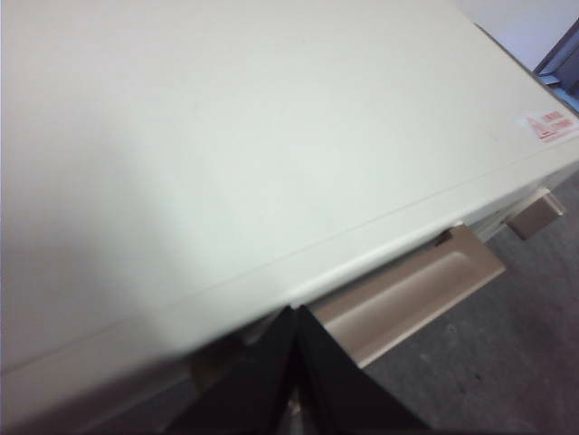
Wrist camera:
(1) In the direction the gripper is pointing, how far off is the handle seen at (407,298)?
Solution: The fingertips would draw level with the handle seen at (407,298) after a forward move of 26 millimetres.
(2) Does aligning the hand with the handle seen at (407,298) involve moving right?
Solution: Yes.
